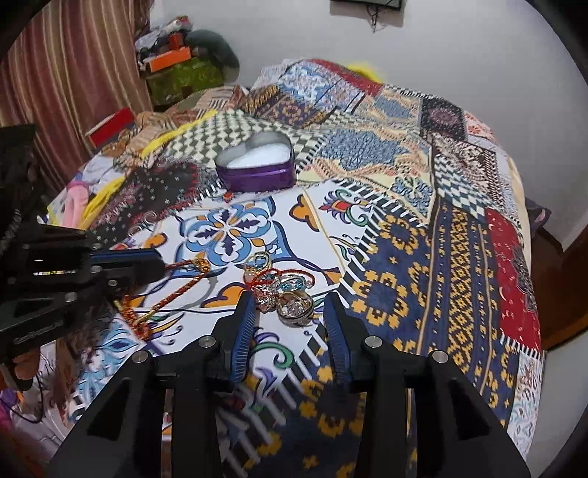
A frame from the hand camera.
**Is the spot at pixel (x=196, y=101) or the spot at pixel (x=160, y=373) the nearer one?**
The spot at pixel (x=160, y=373).

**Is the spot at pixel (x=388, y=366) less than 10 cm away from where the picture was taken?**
Yes.

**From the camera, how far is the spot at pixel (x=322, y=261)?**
15.6 cm.

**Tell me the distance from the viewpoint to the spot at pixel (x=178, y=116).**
85.8 cm.

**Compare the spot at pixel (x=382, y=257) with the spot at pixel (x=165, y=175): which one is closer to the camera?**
The spot at pixel (x=382, y=257).

